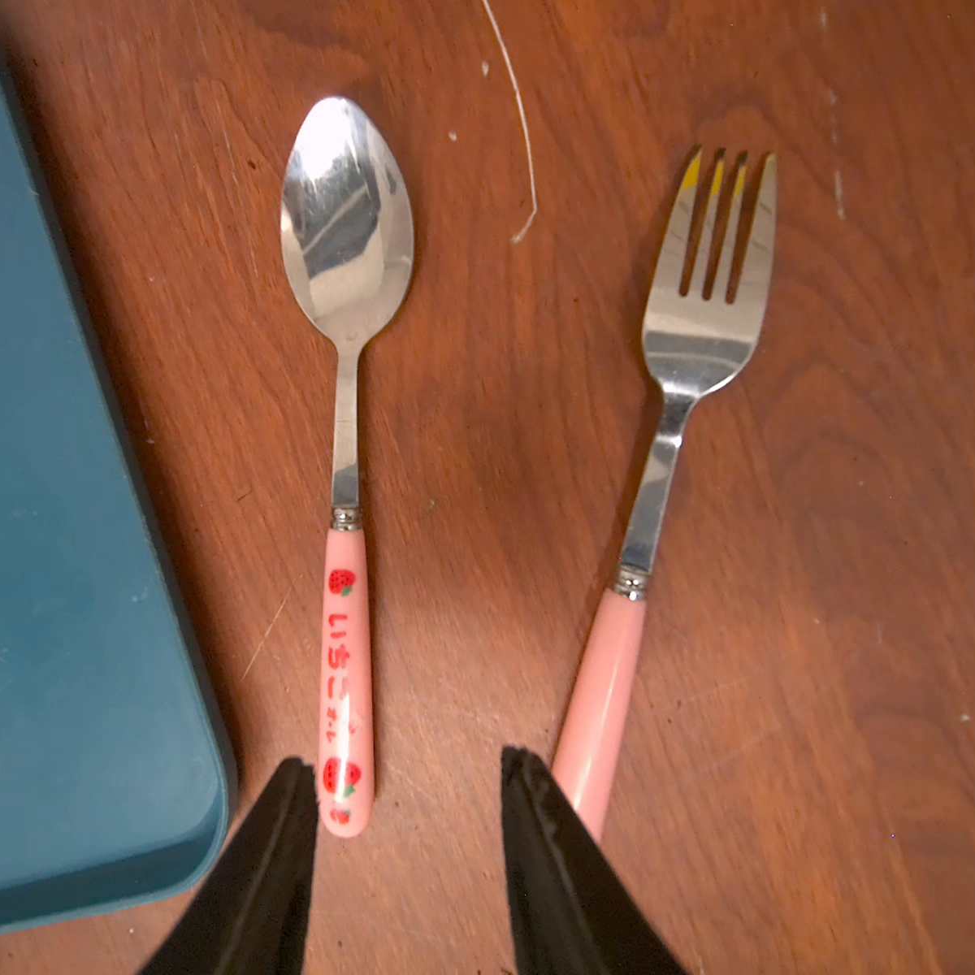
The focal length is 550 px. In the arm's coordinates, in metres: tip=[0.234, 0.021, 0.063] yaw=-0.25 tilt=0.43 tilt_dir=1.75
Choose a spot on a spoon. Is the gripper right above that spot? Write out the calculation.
Spoon: at (345, 218)
Where the gripper would land: (456, 667)
Error right in the picture ≈ -0.026 m
Error up in the picture ≈ 0.106 m
Picture right, in the arm's axes = (cos(yaw), sin(yaw)) = (cos(-0.25), sin(-0.25)) = (0.969, -0.247)
Picture up, in the arm's axes = (-sin(yaw), cos(yaw)) = (0.247, 0.969)
Move = error right * picture right + error up * picture up = -0.026 * (0.969, -0.247) + 0.106 * (0.247, 0.969) = (0.001, 0.109) m
New position = tip + move = (0.234, 0.021) + (0.001, 0.109) = (0.235, 0.130) m
Distance to move = sqrt(0.001^2 + 0.109^2) = 0.109 m
Lined up (within 0.02 m)? 0.109 >= 0.02, so no
